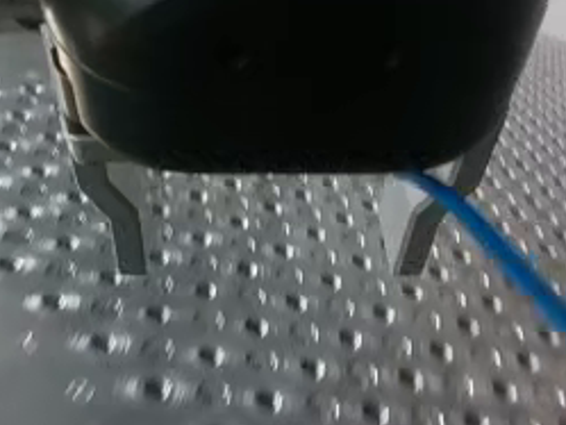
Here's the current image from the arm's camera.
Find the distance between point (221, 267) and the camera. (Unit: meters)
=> ~0.215 metres
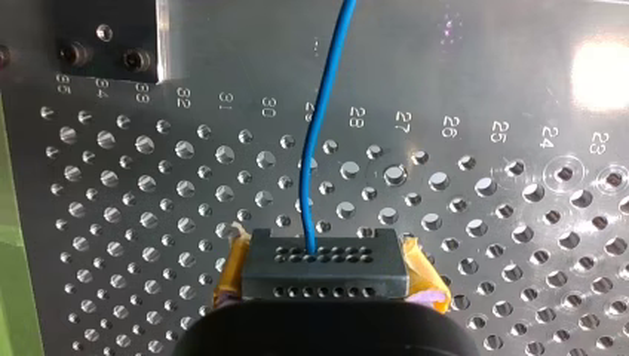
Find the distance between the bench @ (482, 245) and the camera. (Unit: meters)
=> ~0.207 metres
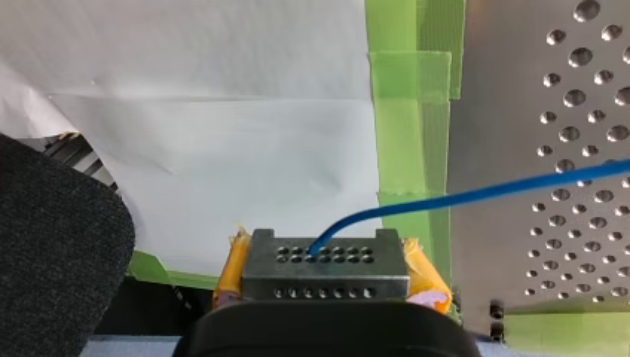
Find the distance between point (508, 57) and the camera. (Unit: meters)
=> ~0.202 metres
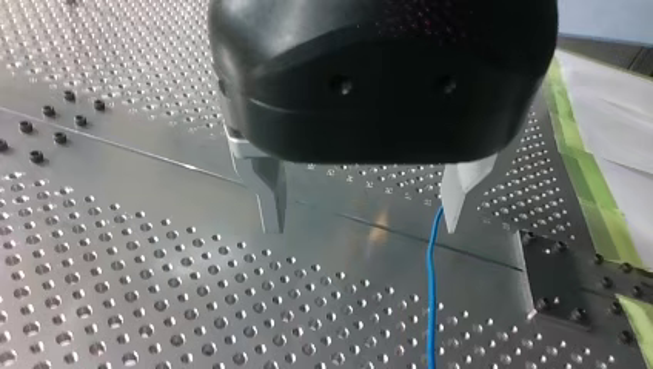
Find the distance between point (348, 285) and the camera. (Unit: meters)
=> ~0.356 metres
